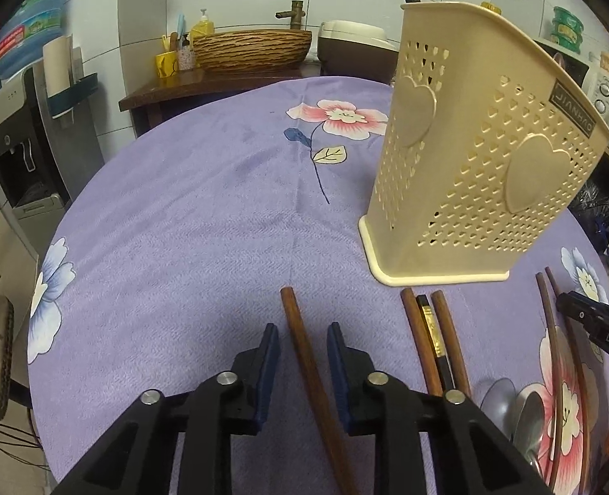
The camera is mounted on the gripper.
Input: Where along the depth axis is pixel <392, 262>, counting from the camera (centimetres)?
Output: 14.3 centimetres
Input: Where along the depth axis is pixel <375, 385>, counting from the camera (centimetres)?
Output: 7.0 centimetres
Input: Where along the depth axis is pixel <320, 475>, counting from the camera (centimetres)?
Output: 8.0 centimetres
Input: Where along the depth axis is pixel <403, 395>, counting from the camera (centimetres)?
Output: 6.4 centimetres
Input: Where along the depth axis is pixel <150, 82>, counting from the camera (centimetres)?
Output: 65.6 centimetres
